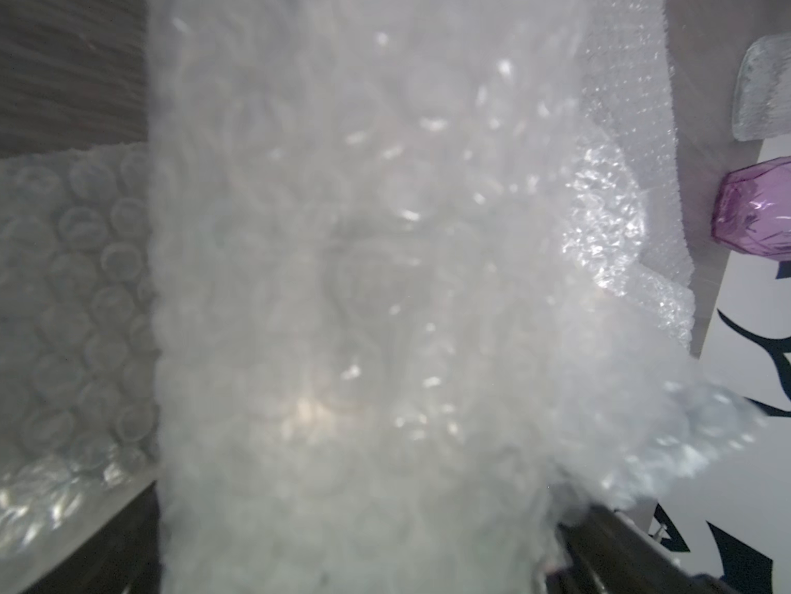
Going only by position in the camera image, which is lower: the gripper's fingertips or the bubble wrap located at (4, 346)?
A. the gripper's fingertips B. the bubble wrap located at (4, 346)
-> A
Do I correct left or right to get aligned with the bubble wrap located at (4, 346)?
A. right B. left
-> B
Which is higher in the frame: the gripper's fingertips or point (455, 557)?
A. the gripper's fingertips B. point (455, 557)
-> A
